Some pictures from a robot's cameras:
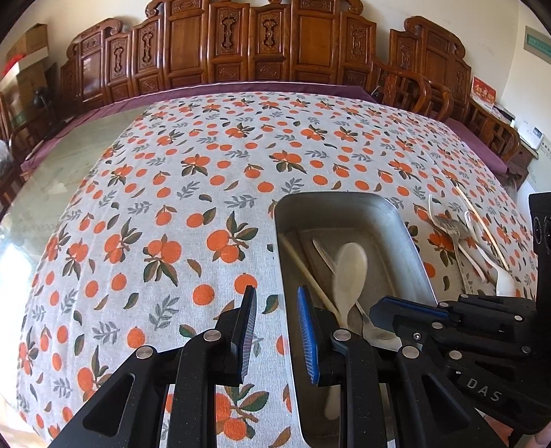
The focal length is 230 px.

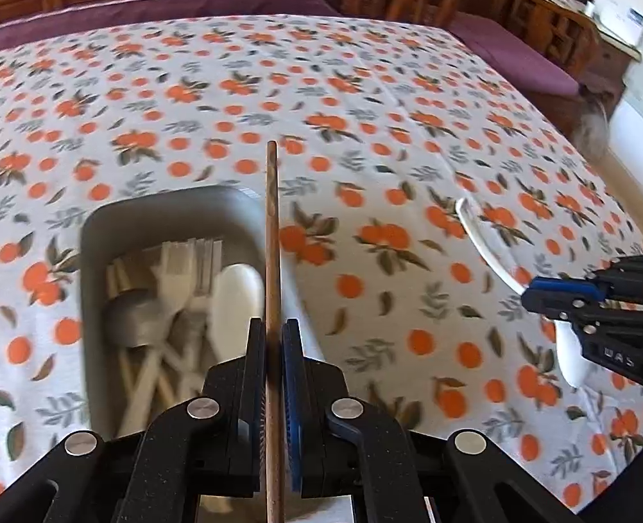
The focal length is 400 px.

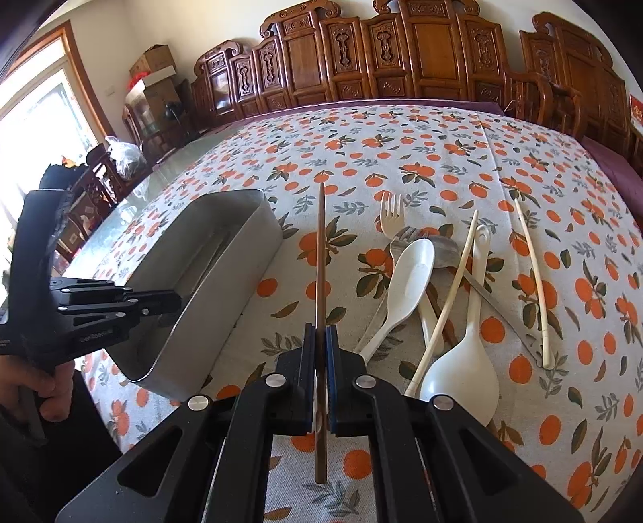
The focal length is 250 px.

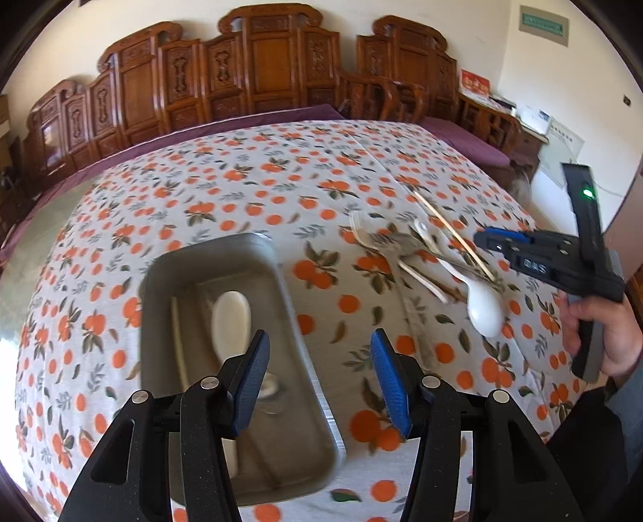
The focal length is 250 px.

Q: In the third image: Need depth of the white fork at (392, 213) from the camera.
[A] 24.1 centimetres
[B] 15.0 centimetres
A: A
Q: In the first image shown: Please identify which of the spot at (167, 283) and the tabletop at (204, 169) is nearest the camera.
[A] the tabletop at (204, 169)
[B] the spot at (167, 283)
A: B
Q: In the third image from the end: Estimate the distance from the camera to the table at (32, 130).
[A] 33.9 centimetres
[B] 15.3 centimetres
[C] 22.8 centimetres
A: A
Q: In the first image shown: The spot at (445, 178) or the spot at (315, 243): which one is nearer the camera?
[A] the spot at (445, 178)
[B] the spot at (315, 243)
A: B
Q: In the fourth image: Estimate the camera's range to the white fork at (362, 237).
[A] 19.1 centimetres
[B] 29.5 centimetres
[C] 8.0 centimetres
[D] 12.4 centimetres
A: B
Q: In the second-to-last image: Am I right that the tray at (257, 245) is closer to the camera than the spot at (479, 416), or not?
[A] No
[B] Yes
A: A
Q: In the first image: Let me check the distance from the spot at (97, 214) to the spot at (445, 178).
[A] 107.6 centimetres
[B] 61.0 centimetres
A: B
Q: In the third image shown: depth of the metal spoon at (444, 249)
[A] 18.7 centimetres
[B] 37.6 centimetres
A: A
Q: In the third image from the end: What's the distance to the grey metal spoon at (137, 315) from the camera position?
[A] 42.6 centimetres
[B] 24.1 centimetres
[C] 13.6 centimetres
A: B
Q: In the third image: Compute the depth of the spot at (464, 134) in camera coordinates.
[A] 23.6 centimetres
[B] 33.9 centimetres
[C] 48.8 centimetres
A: B
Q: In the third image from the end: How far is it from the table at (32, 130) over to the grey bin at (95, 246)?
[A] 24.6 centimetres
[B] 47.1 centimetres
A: A
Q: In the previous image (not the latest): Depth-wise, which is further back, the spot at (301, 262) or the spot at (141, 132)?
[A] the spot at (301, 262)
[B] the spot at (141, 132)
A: B
